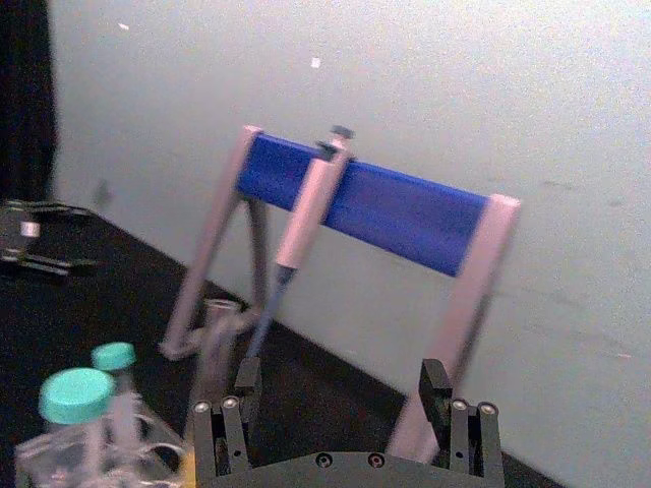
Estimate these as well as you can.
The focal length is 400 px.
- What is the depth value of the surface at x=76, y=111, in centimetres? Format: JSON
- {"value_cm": 83.0}
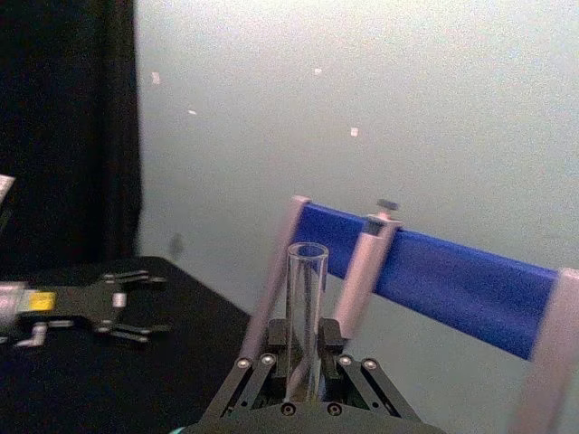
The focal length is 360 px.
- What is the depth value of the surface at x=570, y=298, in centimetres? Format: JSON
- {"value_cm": 24.0}
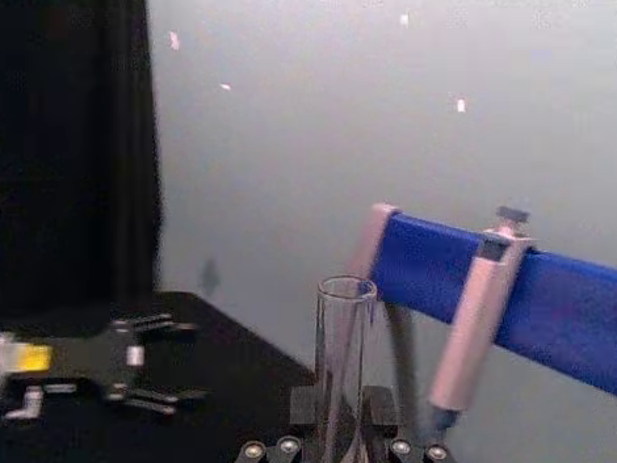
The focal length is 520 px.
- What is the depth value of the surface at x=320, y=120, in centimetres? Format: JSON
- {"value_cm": 63.6}
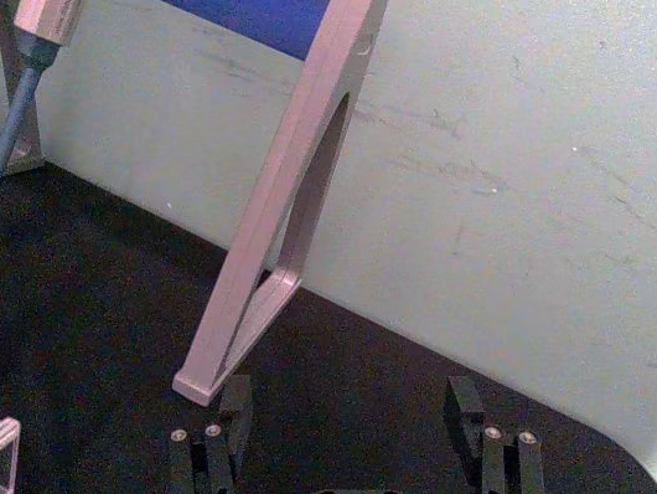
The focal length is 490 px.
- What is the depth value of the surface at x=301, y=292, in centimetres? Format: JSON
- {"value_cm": 43.9}
